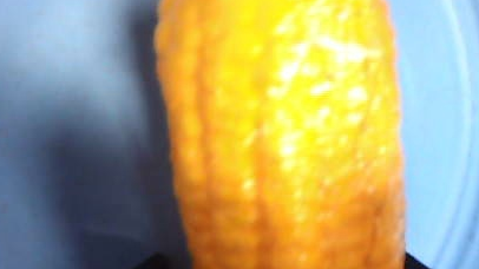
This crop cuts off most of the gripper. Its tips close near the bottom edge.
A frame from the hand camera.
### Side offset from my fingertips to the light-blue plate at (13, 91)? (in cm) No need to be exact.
Looks like 6 centimetres left.

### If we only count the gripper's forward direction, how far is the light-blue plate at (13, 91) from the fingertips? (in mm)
That'd be 6 millimetres.

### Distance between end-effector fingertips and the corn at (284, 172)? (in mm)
Around 43 millimetres to the corn at (284, 172).

